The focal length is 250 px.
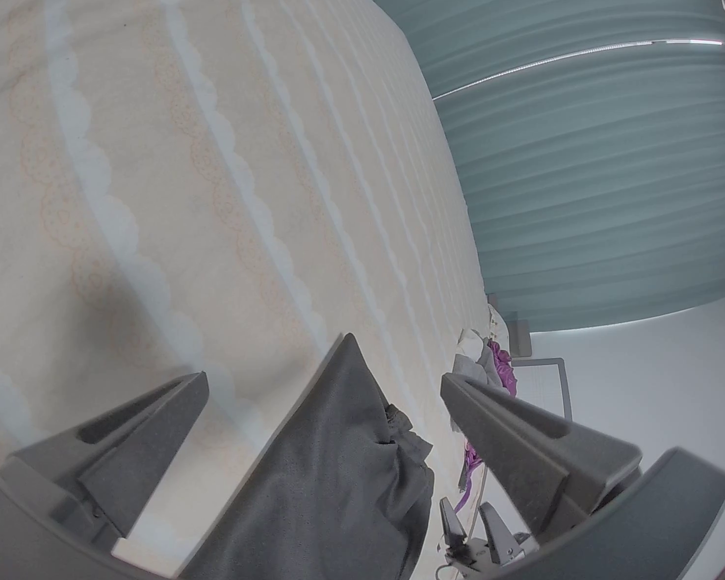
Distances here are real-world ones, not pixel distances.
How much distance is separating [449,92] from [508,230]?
886mm

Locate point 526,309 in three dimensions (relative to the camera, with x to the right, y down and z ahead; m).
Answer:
(1.191, 0.163, 1.724)

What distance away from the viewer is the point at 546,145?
43.58 inches

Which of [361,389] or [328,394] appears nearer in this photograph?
[328,394]

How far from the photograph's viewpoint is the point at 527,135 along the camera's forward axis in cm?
112.2

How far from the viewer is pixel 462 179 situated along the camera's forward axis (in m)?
1.397

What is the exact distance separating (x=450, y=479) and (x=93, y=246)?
28.73 inches

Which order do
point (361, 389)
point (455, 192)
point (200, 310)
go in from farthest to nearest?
point (455, 192) > point (361, 389) > point (200, 310)

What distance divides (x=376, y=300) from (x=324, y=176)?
12.8 centimetres

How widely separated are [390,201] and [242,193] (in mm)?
224

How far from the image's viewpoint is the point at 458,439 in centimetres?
58.9

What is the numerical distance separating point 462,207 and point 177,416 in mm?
1117

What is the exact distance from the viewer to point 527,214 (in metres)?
1.363

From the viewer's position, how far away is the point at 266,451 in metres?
0.130

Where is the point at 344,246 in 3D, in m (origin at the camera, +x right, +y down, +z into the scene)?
(-0.015, -0.037, 0.216)

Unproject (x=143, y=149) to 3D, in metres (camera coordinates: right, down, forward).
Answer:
(-0.099, -0.063, 0.079)

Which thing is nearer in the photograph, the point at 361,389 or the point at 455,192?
the point at 361,389

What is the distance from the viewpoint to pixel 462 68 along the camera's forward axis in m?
1.042

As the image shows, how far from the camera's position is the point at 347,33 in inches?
11.08

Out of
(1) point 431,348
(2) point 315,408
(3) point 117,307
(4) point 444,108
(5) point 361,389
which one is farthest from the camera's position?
(4) point 444,108

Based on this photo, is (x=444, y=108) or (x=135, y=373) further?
(x=444, y=108)

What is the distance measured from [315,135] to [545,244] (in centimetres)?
170.4

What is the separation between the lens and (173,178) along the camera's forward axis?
0.094m
